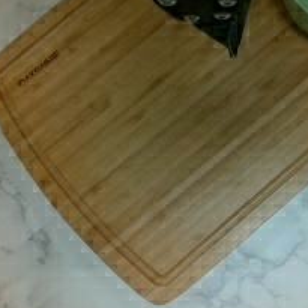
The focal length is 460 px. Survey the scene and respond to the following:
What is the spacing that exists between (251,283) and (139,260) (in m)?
0.106

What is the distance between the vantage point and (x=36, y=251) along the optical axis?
0.467 m

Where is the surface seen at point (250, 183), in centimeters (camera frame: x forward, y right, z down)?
(42.5, 8.9, 2.8)

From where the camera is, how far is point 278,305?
421 mm

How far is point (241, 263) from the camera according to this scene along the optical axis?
43.1 cm

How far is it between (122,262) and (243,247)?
0.114 m

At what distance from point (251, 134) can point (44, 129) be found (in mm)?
199

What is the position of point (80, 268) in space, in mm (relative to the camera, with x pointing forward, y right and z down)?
(458, -69, 108)

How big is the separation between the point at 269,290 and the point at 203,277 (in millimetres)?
63

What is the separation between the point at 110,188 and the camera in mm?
447

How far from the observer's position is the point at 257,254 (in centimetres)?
42.9

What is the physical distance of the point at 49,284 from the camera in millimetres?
462

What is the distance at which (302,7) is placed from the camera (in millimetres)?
383

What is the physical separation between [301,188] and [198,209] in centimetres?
9.7

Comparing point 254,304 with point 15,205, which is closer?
point 254,304

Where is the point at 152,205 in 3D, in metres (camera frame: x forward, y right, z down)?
(0.439, -0.001, 0.048)

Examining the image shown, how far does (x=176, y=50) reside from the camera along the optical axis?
0.450 meters

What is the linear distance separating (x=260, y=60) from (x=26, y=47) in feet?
0.771

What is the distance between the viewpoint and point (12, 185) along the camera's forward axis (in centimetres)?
47.9

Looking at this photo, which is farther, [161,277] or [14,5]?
[14,5]

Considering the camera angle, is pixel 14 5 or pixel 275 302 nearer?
pixel 275 302
